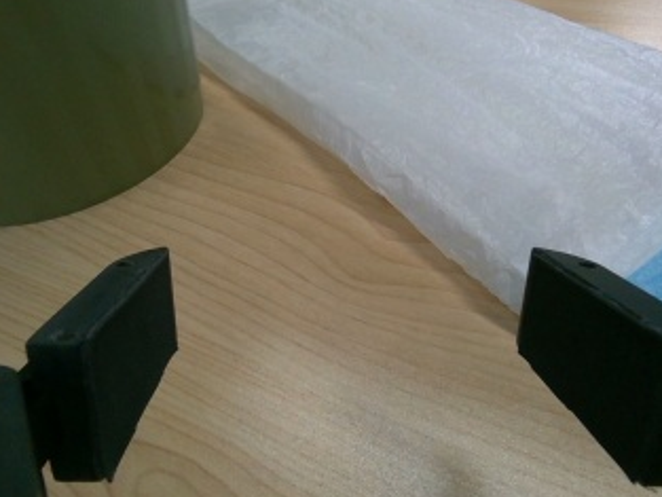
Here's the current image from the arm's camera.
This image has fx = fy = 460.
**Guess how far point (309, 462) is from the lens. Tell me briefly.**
Measured from the camera, point (309, 462) is 0.133 meters away.

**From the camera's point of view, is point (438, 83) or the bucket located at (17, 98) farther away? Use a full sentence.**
Between the bucket located at (17, 98) and point (438, 83), the greater distance from the camera belongs to point (438, 83).

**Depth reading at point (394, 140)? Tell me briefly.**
Point (394, 140) appears at a camera distance of 0.235 meters.

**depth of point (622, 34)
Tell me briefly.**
From the lens, point (622, 34) is about 0.303 meters away.

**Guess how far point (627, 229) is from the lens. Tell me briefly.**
The image puts point (627, 229) at a depth of 0.187 meters.

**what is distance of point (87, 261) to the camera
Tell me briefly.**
The distance between the lens and point (87, 261) is 0.188 meters.

